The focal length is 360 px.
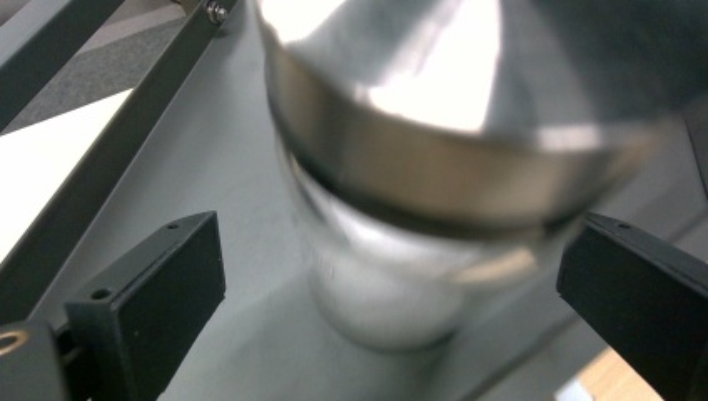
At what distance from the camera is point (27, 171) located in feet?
1.041

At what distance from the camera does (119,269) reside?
0.068 meters

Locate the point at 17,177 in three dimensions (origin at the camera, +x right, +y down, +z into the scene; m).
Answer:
(-0.294, -0.020, 0.314)

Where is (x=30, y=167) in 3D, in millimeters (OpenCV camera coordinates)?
(-287, -29, 320)

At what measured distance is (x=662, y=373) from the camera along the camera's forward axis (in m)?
0.072

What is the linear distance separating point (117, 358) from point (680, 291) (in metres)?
0.101

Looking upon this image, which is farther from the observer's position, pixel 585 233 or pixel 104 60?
pixel 104 60

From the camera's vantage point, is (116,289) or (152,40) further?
(152,40)

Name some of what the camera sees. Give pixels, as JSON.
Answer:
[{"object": "clear vessel", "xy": [376, 293]}, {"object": "funnel", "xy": [433, 142]}]

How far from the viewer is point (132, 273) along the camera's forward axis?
6.6cm

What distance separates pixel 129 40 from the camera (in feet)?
5.091

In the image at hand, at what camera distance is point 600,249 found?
0.083 metres

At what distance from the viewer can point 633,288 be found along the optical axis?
7.6 cm

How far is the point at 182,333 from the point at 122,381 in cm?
1.8

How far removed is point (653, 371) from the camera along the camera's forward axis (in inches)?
2.91

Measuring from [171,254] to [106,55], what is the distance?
6.088 ft

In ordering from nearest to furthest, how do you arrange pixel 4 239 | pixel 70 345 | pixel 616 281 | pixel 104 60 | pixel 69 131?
1. pixel 70 345
2. pixel 616 281
3. pixel 4 239
4. pixel 69 131
5. pixel 104 60

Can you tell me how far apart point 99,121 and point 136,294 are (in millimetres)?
367
